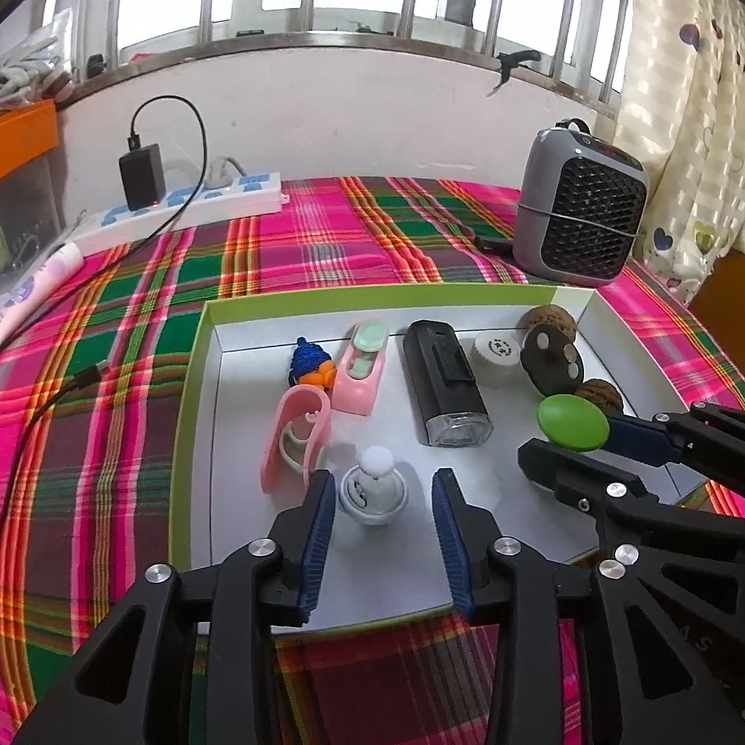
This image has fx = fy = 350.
| the tray at (199, 367) distance from the cloth at (95, 459) (cm) | 7.8 |
| camera proximity the white cap at (494, 353) vs the tray at (199, 367) | tray |
| width across the black torch at (446, 381) (cm) | 2.9 |
| line length the white knob at (374, 487) to the black disc at (552, 361) (cm) | 11.6 |
